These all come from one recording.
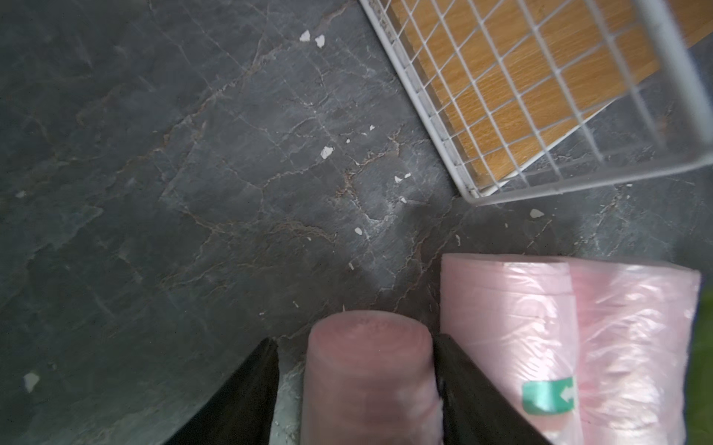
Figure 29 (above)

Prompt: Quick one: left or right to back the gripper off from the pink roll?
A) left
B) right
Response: A)

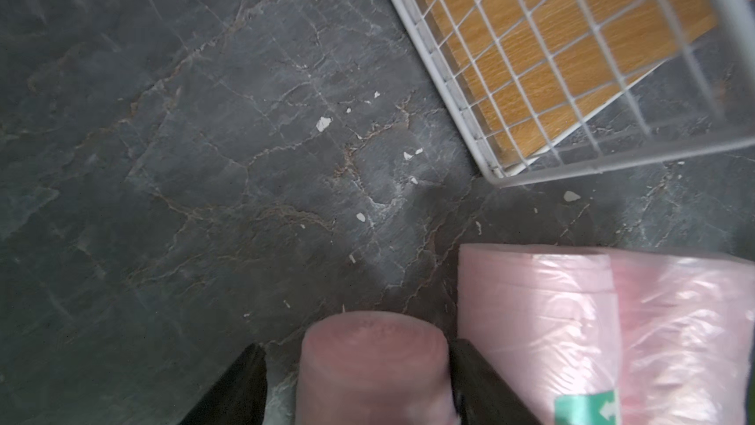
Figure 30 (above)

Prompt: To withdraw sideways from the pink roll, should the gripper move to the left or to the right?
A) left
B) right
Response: A)

